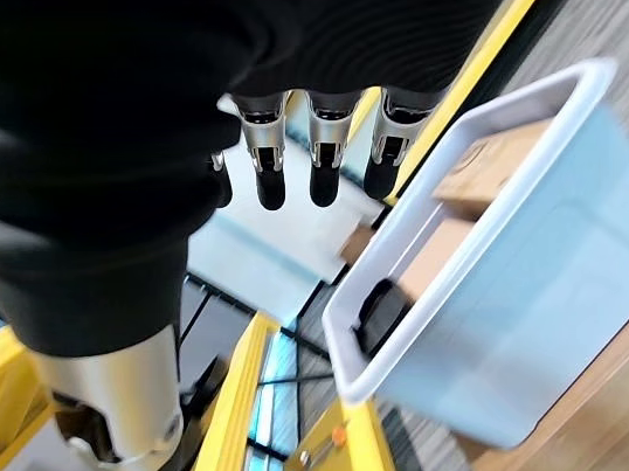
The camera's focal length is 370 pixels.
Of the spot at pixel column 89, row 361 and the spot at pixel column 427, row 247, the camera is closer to the spot at pixel column 89, row 361.
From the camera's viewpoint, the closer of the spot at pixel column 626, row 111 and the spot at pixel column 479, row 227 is the spot at pixel column 479, row 227.
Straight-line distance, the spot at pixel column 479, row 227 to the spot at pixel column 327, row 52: 13 inches.
